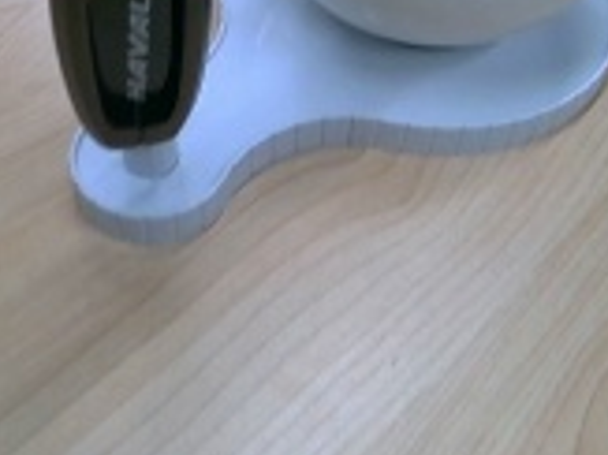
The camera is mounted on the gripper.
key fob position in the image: (128, 31)
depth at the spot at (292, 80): 31.0cm
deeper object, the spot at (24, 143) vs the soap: Not in this picture
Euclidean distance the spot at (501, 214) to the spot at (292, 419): 10.9cm
